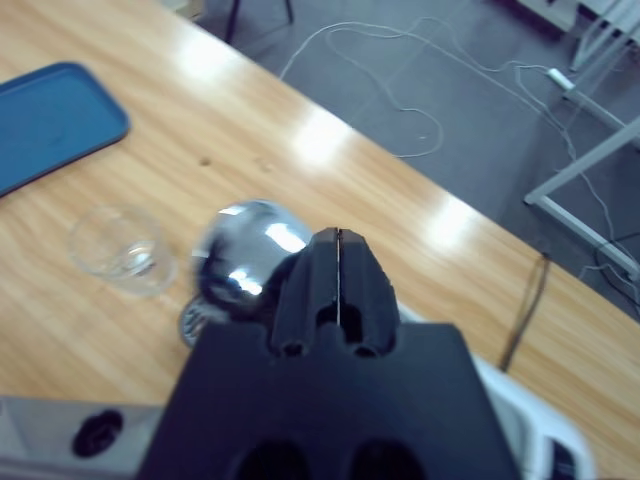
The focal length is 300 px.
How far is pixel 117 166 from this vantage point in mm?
382

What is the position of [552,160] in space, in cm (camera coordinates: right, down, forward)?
(139.9, -58.4, 183.9)

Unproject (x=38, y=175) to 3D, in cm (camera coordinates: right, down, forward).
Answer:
(-34.7, -9.4, 34.7)

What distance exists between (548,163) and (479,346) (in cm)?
195.5

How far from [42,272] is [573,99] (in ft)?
10.225

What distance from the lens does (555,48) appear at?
8.238 feet

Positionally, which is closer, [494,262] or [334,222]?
[334,222]

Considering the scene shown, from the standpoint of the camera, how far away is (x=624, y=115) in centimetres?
223.0

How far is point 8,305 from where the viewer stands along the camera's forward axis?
0.293 meters

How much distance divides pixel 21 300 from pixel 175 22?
50.4 centimetres

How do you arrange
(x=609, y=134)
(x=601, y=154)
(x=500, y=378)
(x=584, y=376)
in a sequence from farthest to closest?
(x=609, y=134) → (x=601, y=154) → (x=584, y=376) → (x=500, y=378)

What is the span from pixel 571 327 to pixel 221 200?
0.537 metres

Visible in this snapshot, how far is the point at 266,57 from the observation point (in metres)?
1.638

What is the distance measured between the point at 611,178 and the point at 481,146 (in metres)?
0.997

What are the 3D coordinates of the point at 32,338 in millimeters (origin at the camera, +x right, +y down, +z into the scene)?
(-295, 84, 287)

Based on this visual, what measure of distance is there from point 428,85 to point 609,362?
1.888 m

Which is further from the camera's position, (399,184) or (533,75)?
(533,75)

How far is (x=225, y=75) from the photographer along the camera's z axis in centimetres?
48.9

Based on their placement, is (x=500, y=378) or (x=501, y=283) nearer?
(x=500, y=378)

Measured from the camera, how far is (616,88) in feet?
7.894

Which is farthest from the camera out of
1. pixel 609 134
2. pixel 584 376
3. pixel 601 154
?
pixel 609 134

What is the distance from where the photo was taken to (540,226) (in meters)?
1.574

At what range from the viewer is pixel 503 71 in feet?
7.018
